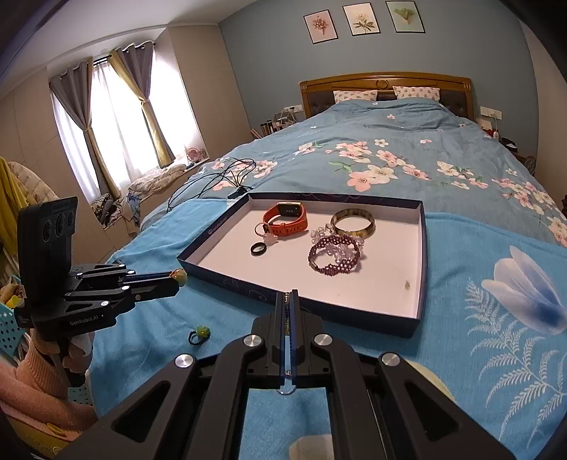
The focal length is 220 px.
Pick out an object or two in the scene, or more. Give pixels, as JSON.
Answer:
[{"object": "gold bangle", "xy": [353, 221]}, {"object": "orange watch", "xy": [289, 219]}, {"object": "green-flower ring", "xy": [199, 334]}, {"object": "purple beaded bracelet", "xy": [335, 260]}, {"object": "charger", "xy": [234, 184]}, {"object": "black ring", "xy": [258, 248]}]

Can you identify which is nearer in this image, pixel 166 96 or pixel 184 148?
pixel 166 96

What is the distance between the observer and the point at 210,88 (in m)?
2.041

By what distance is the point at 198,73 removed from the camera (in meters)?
1.838

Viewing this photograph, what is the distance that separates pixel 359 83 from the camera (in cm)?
157.9

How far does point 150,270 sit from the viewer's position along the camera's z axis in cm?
33.3

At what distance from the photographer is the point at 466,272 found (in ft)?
0.582

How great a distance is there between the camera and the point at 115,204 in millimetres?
1639

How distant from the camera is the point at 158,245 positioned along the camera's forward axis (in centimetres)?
39.0

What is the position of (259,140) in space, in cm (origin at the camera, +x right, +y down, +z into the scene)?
(-16.4, -67.9, 129.0)

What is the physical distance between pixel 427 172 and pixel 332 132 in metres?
0.548

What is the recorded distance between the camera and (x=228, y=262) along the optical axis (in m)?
0.296

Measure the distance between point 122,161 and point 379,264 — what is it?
2619 mm

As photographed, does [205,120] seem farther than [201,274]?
Yes

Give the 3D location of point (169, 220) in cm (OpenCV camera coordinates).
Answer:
(-28.2, -5.9, 47.7)

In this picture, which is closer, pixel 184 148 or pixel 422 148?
pixel 422 148

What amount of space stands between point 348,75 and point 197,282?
90.82 inches

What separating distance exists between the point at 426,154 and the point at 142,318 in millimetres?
1000
